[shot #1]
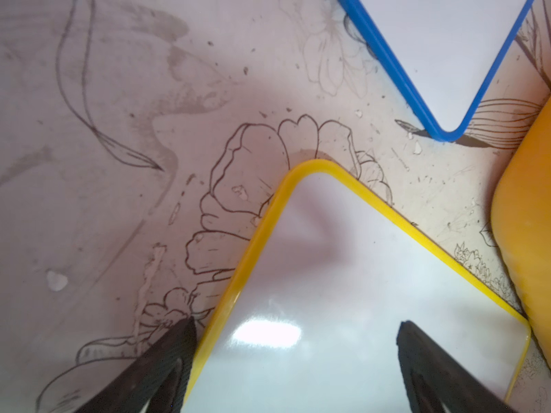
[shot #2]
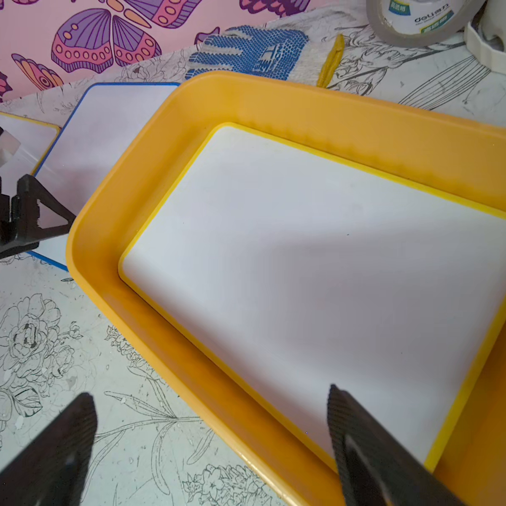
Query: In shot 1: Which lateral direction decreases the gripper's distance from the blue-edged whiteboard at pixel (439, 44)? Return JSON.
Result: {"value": "right"}
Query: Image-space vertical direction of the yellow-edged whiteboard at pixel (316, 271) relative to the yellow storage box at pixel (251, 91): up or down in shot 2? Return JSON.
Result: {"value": "down"}
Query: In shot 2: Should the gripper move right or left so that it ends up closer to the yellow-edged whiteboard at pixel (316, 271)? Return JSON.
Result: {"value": "right"}
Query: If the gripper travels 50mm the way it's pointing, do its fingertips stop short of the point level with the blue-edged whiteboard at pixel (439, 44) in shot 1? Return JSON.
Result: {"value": true}
